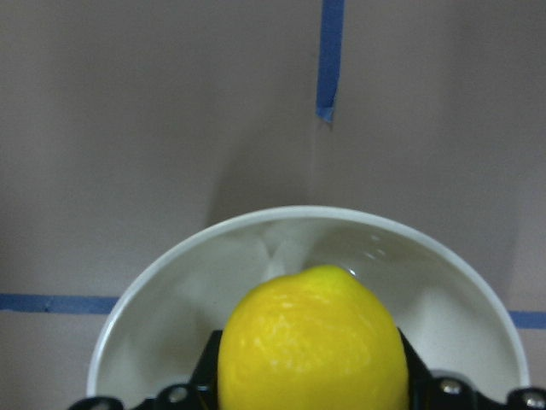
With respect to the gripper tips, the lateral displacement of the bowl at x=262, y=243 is 0.7in left.
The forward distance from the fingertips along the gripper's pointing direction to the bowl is 2.2in.
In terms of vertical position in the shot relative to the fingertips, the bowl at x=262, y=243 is further up.
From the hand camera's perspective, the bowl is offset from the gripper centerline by 1.2in up.
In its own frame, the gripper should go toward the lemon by 0.0in right and 0.5in up.
